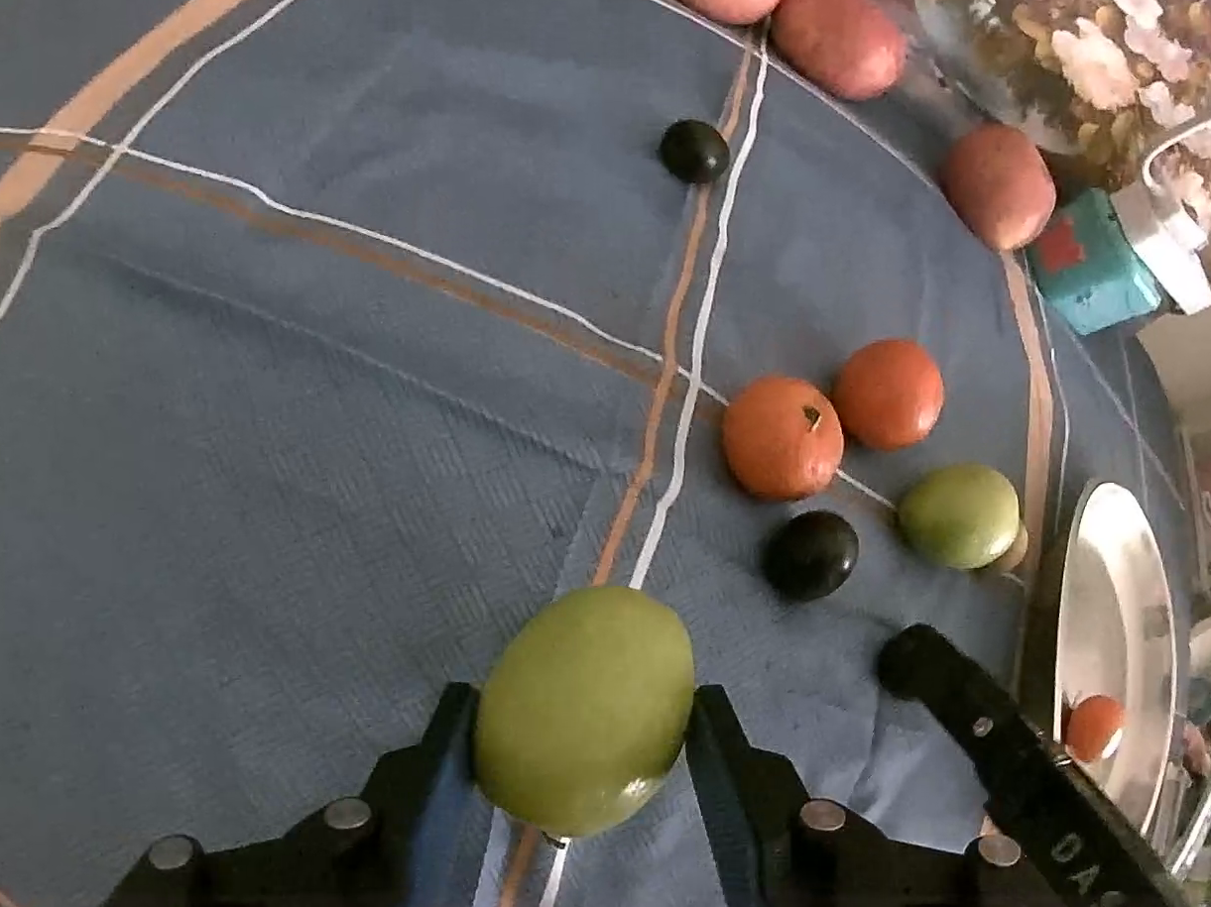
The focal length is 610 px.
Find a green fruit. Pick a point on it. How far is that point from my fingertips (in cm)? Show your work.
Where the fingertips would meet: pixel (573, 695), depth ≈ 13.1 cm
Green fruit: pixel (585, 701), depth ≈ 9.9 cm
Ahead = object depth − fingertip depth = 9.9 − 13.1 = -3.2 cm
Right of the fingertips ≈ 0.2 cm
Down from the fingertips ≈ -0.7 cm
Straight-line distance = √(ahead² + right² + down²) = √((-3.2)² + 0.2² + (-0.7)²) = 3.3 cm
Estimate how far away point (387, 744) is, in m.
0.129
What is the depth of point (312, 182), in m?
0.144
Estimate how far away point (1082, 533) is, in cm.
25.9
